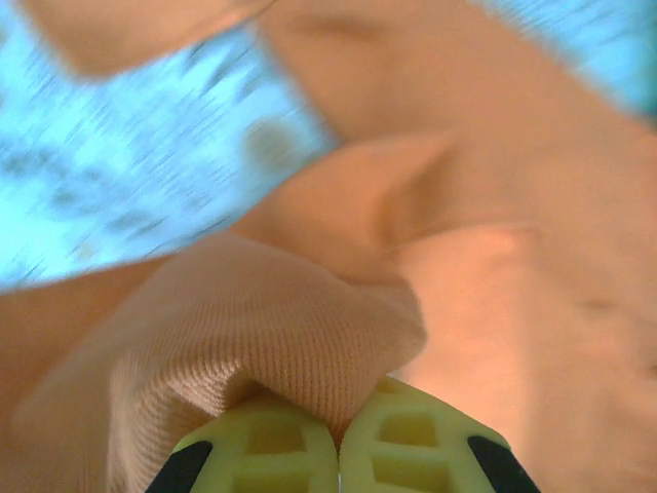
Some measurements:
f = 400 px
1. In three-dimensional space, how far apart are the spot at [526, 142] and the spot at [129, 245]?
~35.8 centimetres
2. Distance of the spot at [129, 245] from the lens?
~25.7 centimetres
3. the depth at the spot at [138, 73]?
~25.9 centimetres
4. Report the depth value at the spot at [345, 40].
~31.4 centimetres
5. What's the camera's distance to the spot at [202, 78]?
~27.5 centimetres
6. dist the spot at [202, 78] to the spot at [176, 394]?
~24.9 centimetres
7. Which one is deeper in the image, the spot at [526, 142] or the spot at [176, 394]?
the spot at [526, 142]
8. Distance of the spot at [169, 461] from the lens?
~5.9 centimetres
